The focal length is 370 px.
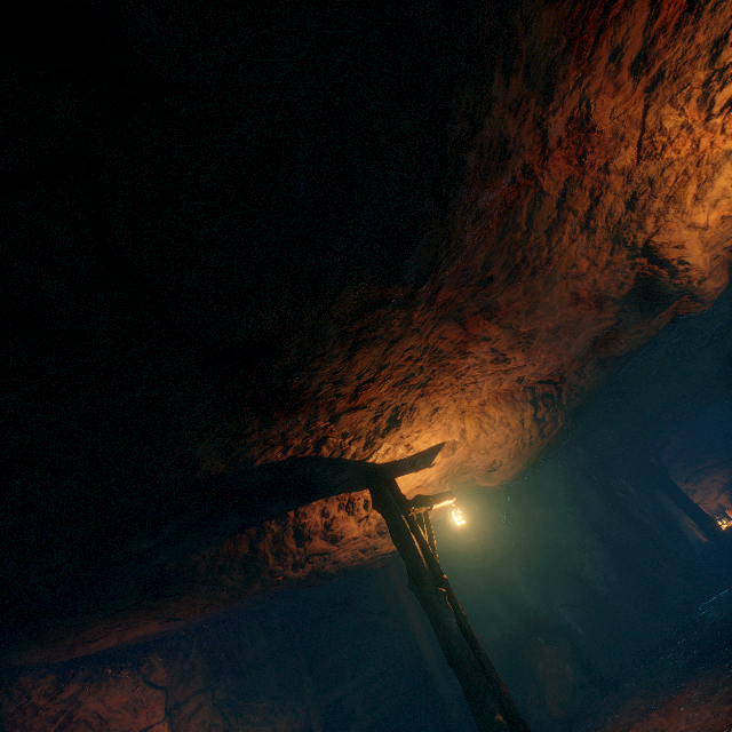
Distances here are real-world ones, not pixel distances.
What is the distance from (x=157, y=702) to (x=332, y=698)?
14.2ft

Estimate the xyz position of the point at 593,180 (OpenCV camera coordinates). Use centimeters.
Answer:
(273, -224, 441)

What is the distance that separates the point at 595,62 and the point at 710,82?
151 cm

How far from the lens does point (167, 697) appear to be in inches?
357

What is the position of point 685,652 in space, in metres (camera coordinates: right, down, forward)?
(6.71, 6.01, 7.68)

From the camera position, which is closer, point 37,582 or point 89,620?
point 37,582

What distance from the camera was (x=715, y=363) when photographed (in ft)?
35.3

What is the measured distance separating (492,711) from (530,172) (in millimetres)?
6197

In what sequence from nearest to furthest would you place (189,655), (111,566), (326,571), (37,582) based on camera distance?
(37,582), (111,566), (326,571), (189,655)

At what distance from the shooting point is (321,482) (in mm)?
6047

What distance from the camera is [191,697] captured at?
386 inches

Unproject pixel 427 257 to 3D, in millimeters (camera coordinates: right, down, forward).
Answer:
(615, -1086, 3678)

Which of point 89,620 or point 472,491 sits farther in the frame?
point 472,491

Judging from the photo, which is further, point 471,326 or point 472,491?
point 472,491

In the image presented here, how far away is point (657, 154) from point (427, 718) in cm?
1208

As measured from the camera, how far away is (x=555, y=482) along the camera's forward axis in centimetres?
1231

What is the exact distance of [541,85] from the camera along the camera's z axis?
327 centimetres

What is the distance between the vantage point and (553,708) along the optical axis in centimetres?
774

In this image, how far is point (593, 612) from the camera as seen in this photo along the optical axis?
10.3 metres

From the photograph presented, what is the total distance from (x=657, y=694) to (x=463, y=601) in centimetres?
510

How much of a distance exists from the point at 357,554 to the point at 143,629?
4.84 metres

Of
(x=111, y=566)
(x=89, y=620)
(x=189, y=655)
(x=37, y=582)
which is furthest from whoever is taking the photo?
(x=189, y=655)

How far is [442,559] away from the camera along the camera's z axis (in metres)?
11.2
